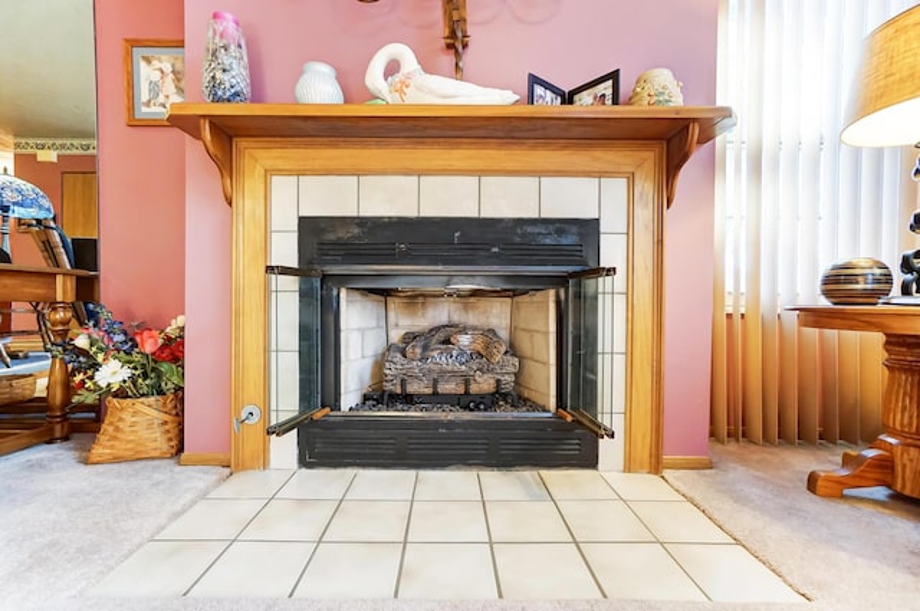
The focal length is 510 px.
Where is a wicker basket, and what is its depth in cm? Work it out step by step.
Position in the image: (138, 429)
Edge pixels: (89, 449), (181, 413)
Size in the image = sqrt((181 - 89)^2 + (449 - 413)^2) = 99 px
True size: about 34.9 cm
Depth = focal length * true size / size in the image = 510 * 34.9 / 99 = 179.8 cm
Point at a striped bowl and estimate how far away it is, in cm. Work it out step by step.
Position in the image: (857, 282)
Edge pixels: (821, 286), (891, 278)
Size in the image = sqrt((891 - 821)^2 + (286 - 278)^2) = 70 px
True size: about 21.1 cm
Depth = focal length * true size / size in the image = 510 * 21.1 / 70 = 153.7 cm
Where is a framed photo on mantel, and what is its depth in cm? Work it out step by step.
Position in the image: (577, 95)
Edge pixels: (528, 94), (618, 91)
Size in the image = sqrt((618 - 528)^2 + (94 - 91)^2) = 90 px
True size: about 30.4 cm
Depth = focal length * true size / size in the image = 510 * 30.4 / 90 = 172.3 cm
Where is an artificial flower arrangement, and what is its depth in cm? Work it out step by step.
Position in the image: (124, 358)
Edge pixels: (63, 357), (183, 358)
Size in the image = sqrt((183 - 63)^2 + (358 - 357)^2) = 120 px
True size: about 43.8 cm
Depth = focal length * true size / size in the image = 510 * 43.8 / 120 = 186.2 cm
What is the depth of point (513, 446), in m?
1.75
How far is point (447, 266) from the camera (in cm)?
169.8
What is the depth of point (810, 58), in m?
2.06
